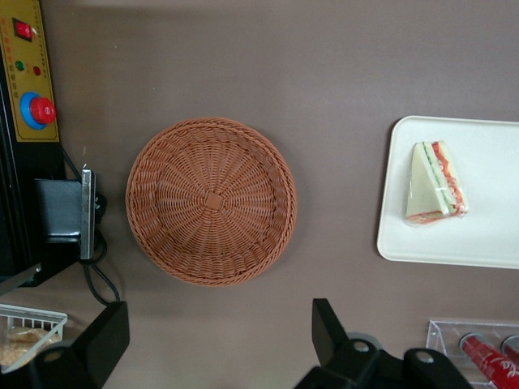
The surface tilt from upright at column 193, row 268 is 42°.
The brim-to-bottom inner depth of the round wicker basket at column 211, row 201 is 45 millimeters.
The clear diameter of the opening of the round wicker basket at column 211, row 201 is 276 millimeters.
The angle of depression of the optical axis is 79°.
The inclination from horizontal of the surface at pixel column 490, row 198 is 0°.
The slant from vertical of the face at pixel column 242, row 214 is 89°.
